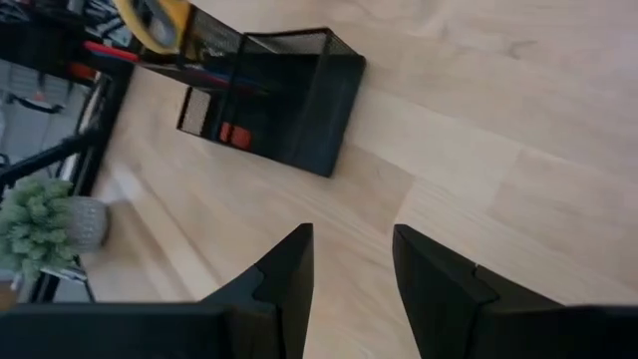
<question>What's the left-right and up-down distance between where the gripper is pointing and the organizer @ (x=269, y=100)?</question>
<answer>0.063 m to the left; 0.018 m up</answer>
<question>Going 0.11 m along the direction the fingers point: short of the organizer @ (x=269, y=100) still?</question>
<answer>yes</answer>
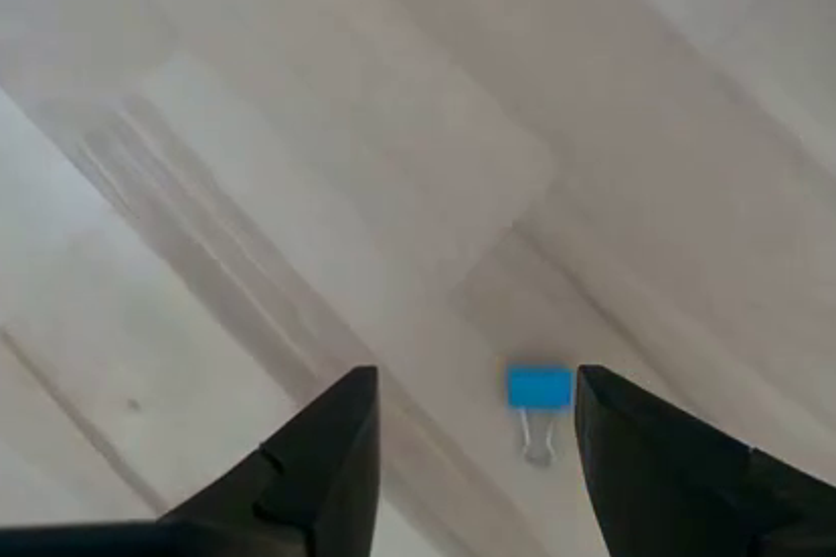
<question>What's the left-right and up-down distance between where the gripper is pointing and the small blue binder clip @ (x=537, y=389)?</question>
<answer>0.019 m to the right; 0.026 m down</answer>
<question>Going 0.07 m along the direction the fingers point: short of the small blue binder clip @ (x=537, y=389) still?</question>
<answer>no</answer>
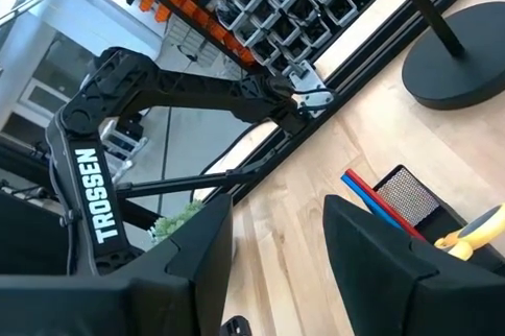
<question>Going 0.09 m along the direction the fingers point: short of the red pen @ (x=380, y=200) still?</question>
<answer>yes</answer>
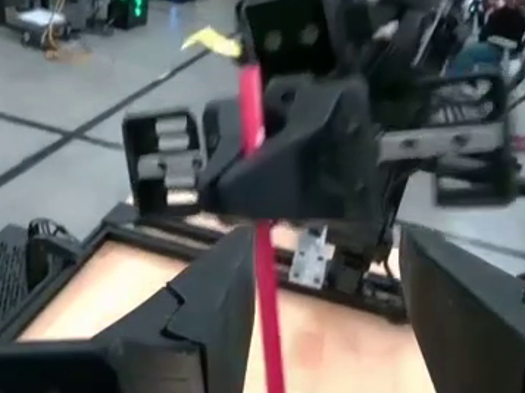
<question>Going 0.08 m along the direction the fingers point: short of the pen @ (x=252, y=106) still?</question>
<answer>no</answer>
